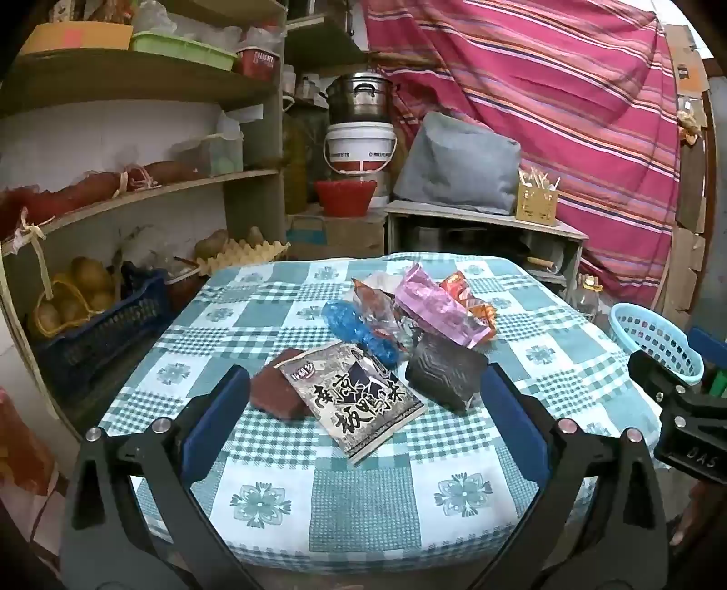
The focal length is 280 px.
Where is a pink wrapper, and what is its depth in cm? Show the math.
Location: (436, 309)
Edges: (425, 330), (454, 298)
Size in pixels = sqrt((454 - 425)^2 + (330 - 298)^2) = 43 px
True size ≈ 4.6 cm
Depth = focal length * true size / size in pixels = 280 * 4.6 / 43 = 30.0 cm
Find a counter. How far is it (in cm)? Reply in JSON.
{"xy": [373, 508], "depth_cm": 16.0}
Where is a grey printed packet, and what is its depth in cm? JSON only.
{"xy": [359, 404], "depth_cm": 23.3}
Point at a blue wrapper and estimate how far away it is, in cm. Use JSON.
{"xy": [355, 331], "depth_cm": 32.9}
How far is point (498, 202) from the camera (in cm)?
90.1
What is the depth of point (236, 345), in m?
0.35
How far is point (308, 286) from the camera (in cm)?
51.8
